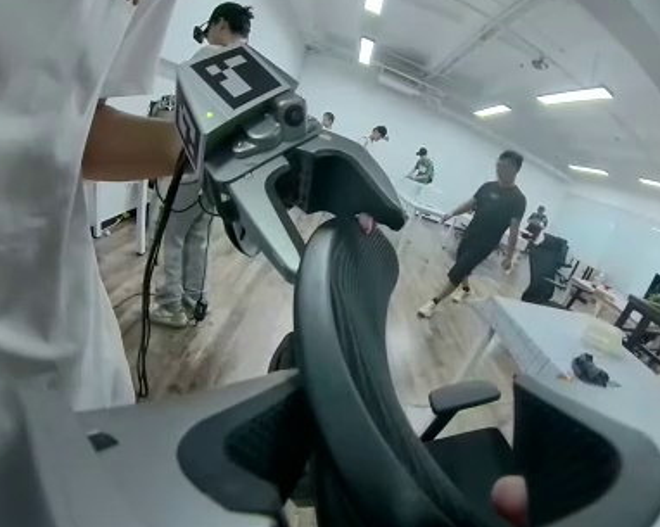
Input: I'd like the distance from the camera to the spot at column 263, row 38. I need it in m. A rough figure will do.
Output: about 3.1 m
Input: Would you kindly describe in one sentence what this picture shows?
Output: The picture shows a bright indoor workspace with a wooden-look floor, in which a gripper device with a black-and-white square marker is positioned at a dark office chair while several people stand or move about in the background.
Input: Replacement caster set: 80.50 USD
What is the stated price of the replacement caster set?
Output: 80.50 USD
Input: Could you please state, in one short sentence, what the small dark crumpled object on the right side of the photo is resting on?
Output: The small dark crumpled object is resting on a white table.
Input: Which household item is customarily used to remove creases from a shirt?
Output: A clothes iron
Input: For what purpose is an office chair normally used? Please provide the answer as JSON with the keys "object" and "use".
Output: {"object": "office chair", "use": "sitting at a desk or table while working"}
